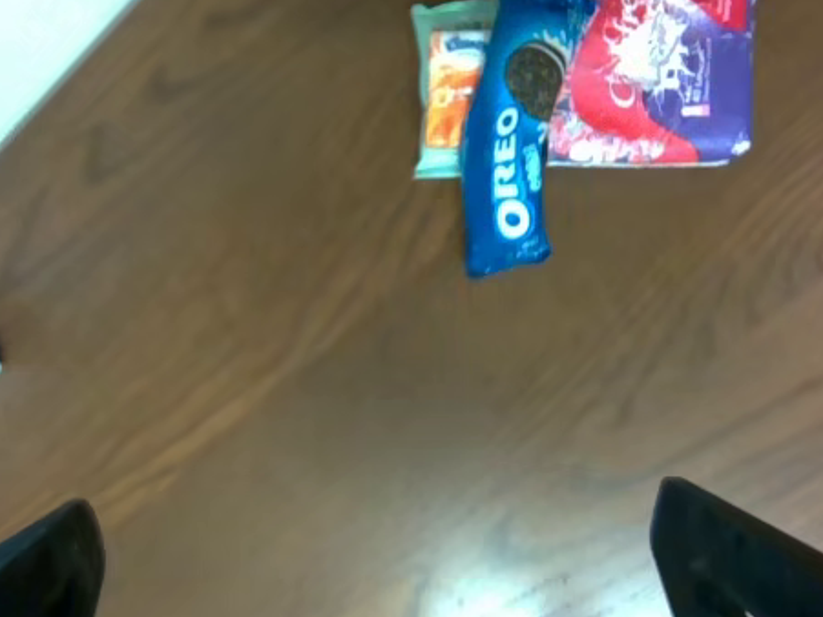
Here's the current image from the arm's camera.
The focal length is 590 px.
- Test item: indicate whether the packet at (539, 24) is located left or right of the gripper.
- right
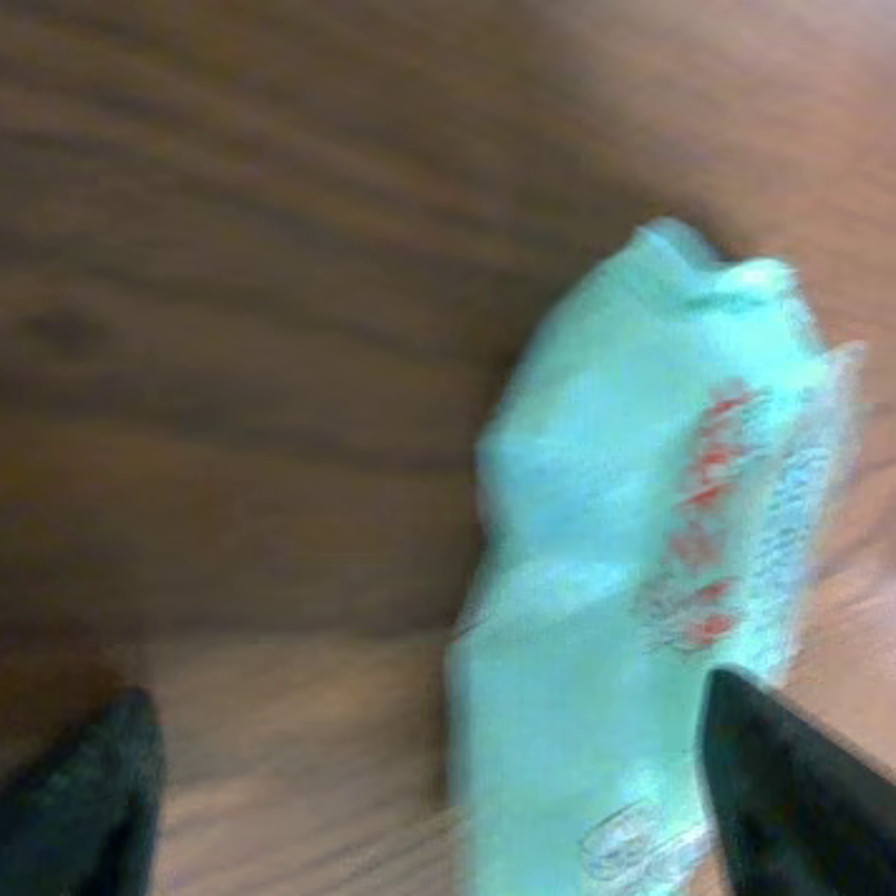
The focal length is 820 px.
- Test item: indicate whether the packet at (668, 431) is located left or right of the gripper.
- right
